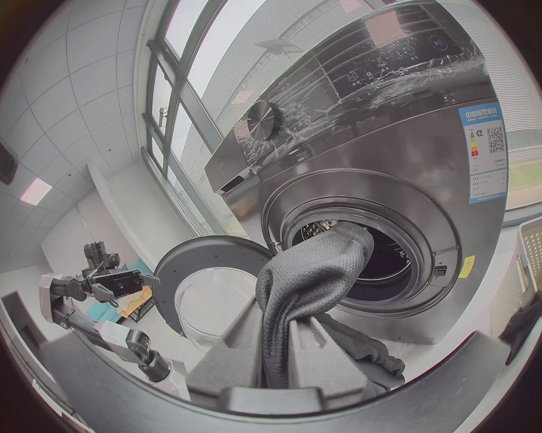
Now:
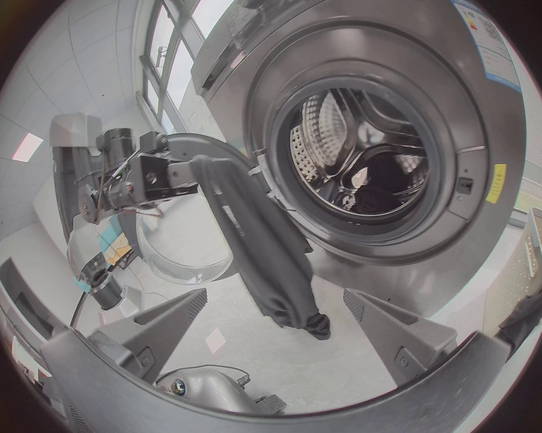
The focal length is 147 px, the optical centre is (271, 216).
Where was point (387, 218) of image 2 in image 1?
[387, 282]
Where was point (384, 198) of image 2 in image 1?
[385, 255]
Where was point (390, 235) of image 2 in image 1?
[388, 300]
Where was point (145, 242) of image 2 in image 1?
[185, 322]
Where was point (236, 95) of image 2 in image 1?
[253, 205]
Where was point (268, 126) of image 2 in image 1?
[284, 232]
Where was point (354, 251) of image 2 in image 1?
[364, 309]
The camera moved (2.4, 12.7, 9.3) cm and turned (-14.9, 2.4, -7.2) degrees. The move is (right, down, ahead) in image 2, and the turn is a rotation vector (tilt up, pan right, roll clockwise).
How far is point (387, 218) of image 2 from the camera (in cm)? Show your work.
Match in image 1: (387, 282)
Lens distortion: too large to triangulate
Depth by eye ≈ 27.7 cm
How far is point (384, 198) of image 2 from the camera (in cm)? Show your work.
Match in image 1: (385, 255)
Lens distortion: too large to triangulate
Depth by eye ≈ 38.3 cm
